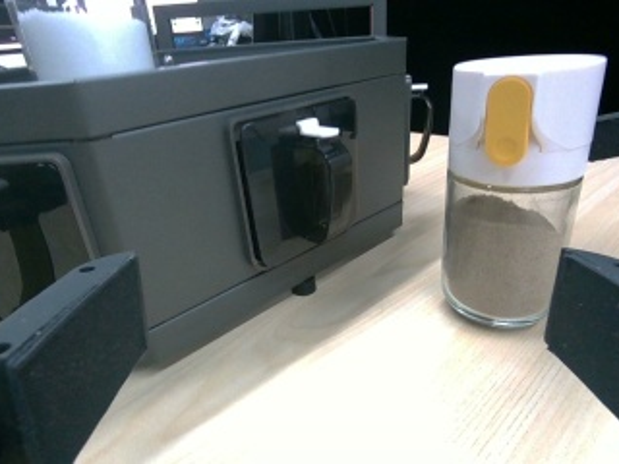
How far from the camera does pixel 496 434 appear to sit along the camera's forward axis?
0.536 ft

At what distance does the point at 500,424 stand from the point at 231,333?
0.139 m

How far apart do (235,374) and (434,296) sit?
0.124 metres

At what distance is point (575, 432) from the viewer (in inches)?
6.34

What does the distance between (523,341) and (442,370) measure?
0.048 metres

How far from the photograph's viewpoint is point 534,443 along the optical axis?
158 millimetres

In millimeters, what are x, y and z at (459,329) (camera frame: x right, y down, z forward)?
(79, 52, 221)

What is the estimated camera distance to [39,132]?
0.483 feet

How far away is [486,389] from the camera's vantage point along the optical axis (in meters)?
0.184

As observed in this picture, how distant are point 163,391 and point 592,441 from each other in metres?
0.181

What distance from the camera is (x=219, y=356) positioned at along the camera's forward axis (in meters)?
0.218

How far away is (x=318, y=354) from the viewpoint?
0.213 m

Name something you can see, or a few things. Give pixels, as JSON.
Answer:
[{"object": "shaker", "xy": [521, 194]}]

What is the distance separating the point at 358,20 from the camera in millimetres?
1209

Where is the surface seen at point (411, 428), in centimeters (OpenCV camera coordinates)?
(4.1, 7.9, 16.9)
